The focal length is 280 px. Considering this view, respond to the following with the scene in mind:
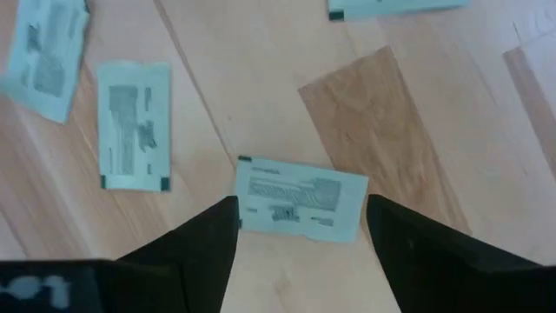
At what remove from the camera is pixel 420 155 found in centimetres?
13.3

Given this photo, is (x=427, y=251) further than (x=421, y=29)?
No

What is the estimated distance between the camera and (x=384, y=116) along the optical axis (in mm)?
132

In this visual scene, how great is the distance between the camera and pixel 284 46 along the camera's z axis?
13.2cm

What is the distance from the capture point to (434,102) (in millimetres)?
131

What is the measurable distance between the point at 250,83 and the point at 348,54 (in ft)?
0.157

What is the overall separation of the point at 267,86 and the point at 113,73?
7.6 centimetres

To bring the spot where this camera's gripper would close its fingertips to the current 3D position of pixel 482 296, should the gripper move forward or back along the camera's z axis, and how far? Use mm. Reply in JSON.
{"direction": "back", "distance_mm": 56}

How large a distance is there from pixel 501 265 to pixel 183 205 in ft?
0.412

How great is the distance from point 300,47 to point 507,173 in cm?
11.5

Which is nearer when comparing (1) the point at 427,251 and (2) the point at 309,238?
(1) the point at 427,251

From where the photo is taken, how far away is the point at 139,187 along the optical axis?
13.9 cm

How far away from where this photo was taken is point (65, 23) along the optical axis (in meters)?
0.135

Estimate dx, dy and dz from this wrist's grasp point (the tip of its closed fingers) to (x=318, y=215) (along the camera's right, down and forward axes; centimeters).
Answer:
(0.9, 0.8, 2.7)

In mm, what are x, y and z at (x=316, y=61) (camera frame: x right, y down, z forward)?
(17, -46, 132)

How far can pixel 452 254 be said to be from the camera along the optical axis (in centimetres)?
6.2

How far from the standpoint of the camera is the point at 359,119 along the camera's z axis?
133 mm

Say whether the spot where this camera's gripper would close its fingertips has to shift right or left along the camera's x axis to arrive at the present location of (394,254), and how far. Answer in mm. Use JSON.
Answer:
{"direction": "right", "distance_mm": 25}

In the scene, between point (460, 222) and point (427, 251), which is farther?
point (460, 222)

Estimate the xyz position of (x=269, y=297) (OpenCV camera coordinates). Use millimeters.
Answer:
(-5, 70, 142)

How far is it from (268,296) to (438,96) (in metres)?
0.128

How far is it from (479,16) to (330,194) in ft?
0.348

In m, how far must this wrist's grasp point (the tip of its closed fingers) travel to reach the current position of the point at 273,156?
0.036

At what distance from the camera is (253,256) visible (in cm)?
14.1

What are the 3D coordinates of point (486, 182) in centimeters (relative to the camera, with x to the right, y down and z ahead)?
(9.9, 1.1, 13.2)
